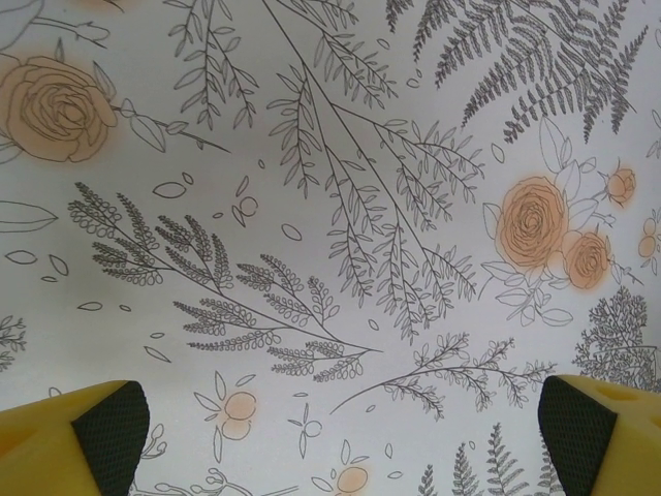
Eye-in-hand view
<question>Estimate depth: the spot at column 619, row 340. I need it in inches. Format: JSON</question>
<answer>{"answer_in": 8.1}</answer>
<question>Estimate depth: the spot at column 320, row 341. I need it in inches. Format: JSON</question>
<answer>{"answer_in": 5.7}</answer>
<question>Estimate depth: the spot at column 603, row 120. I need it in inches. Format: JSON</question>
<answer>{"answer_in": 7.1}</answer>
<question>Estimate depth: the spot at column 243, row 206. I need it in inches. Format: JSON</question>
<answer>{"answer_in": 5.0}</answer>
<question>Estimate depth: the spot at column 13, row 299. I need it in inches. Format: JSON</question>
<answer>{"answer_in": 4.3}</answer>
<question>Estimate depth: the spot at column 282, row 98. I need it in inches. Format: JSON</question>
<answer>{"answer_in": 5.0}</answer>
